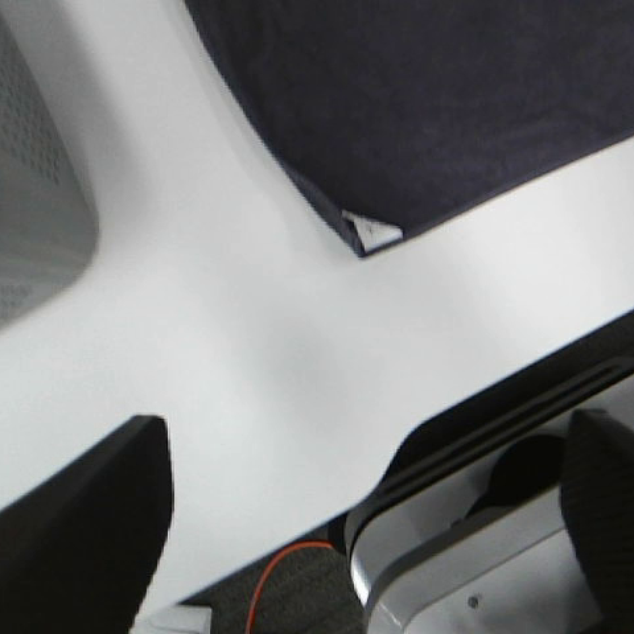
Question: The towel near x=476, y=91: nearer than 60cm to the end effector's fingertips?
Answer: yes

